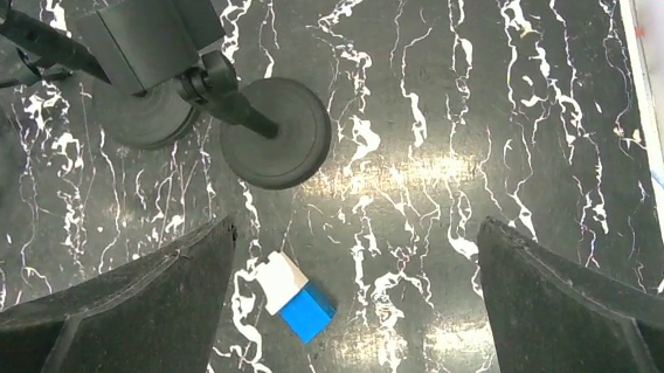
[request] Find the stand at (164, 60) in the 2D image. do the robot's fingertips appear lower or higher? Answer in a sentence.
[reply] In the 2D image, the robot's fingertips appear lower than the stand at (164, 60).
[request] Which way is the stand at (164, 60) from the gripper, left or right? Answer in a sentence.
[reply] To line up with the stand at (164, 60), the gripper must shift left.
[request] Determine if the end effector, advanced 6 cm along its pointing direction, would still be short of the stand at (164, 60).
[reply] yep
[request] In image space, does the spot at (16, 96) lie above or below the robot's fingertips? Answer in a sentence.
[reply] The spot at (16, 96) appears above the robot's fingertips in the image.
